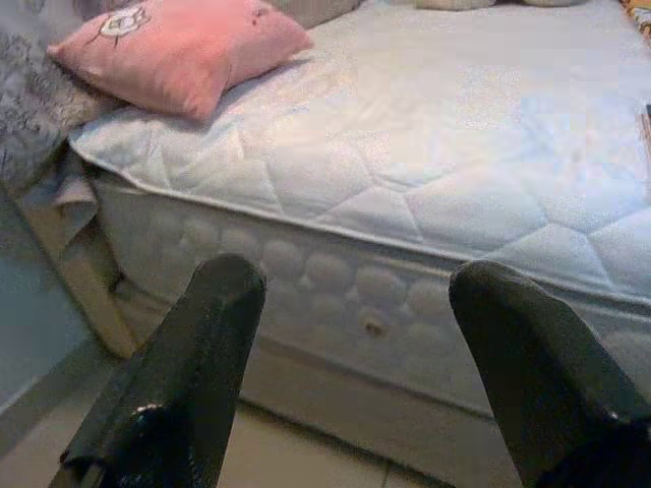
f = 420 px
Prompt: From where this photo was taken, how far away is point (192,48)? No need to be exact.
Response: ~58 centimeters

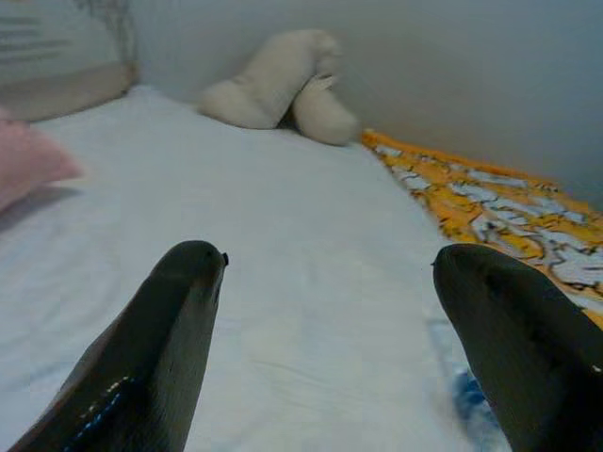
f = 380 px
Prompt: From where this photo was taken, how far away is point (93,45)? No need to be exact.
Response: ~87 centimeters

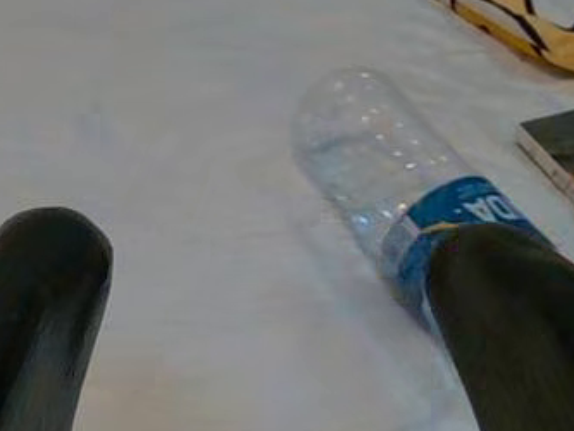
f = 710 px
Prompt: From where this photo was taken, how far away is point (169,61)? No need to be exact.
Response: ~50 centimeters

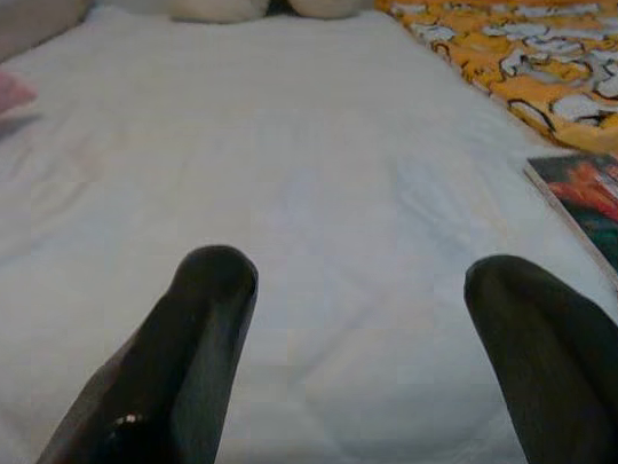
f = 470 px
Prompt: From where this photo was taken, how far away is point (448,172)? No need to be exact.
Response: ~47 centimeters

